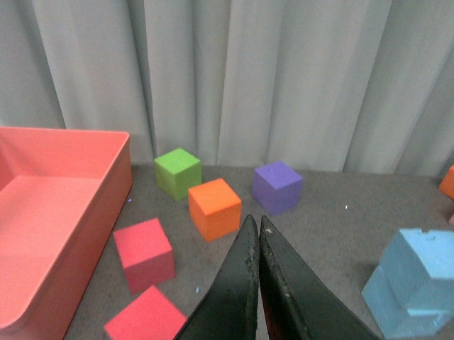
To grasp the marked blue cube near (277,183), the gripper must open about 9.3 centimeters.
